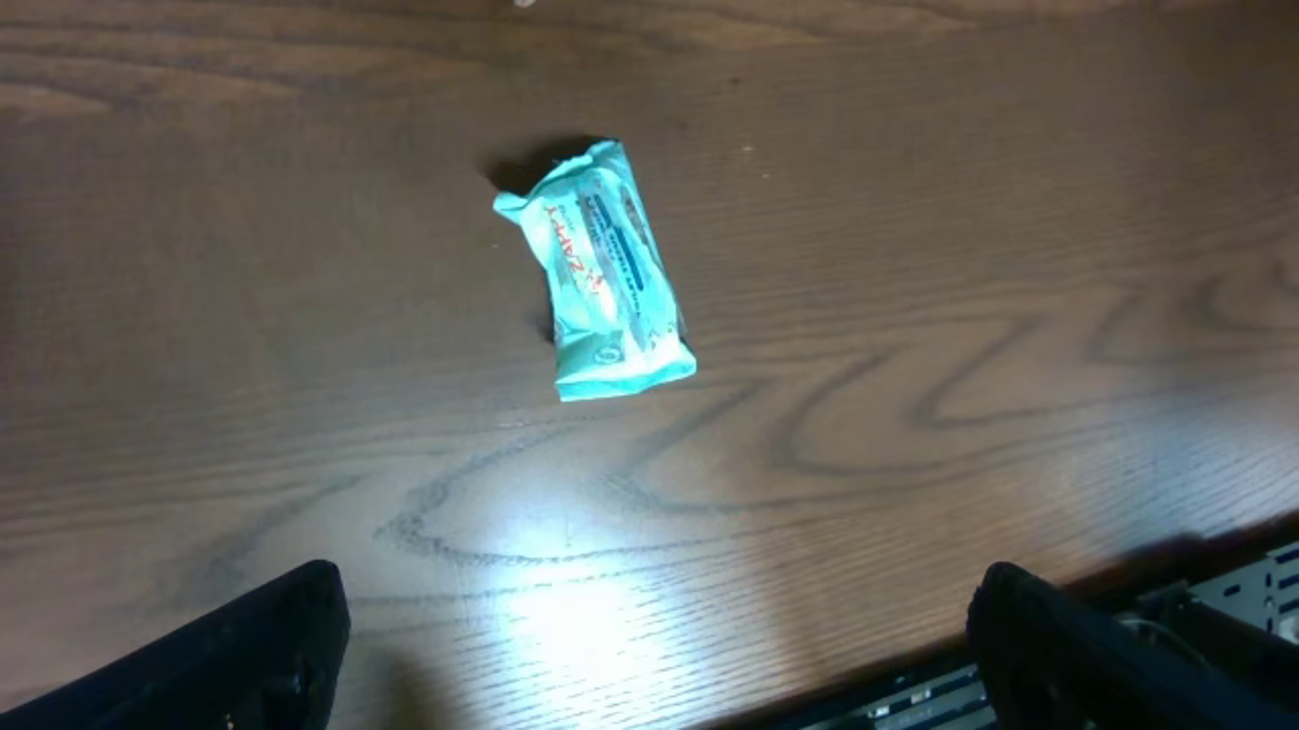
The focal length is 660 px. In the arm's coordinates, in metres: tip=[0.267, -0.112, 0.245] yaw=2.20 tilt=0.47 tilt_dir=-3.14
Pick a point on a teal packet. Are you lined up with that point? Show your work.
Teal packet: at (624, 353)
Spot straight below the gripper: (512, 391)
Gap right in the image ≈ 0.049 m
Gap up in the image ≈ 0.021 m
Image right, in the arm's axes = (cos(yaw), sin(yaw)) = (cos(2.20), sin(2.20)) = (-0.589, 0.808)
Image up, in the arm's axes = (-sin(yaw), cos(yaw)) = (-0.808, -0.589)
Move = gap right * image right + gap up * image up = 0.049 * (-0.589, 0.808) + 0.021 * (-0.808, -0.589) = (-0.046, 0.027) m
Goal = tip + move = (0.267, -0.112) + (-0.046, 0.027) = (0.221, -0.085) m
Distance to move = sqrt((-0.046)^2 + 0.027^2) = 0.053 m
Lined up (within 0.02 m)? 0.053 >= 0.02, so no
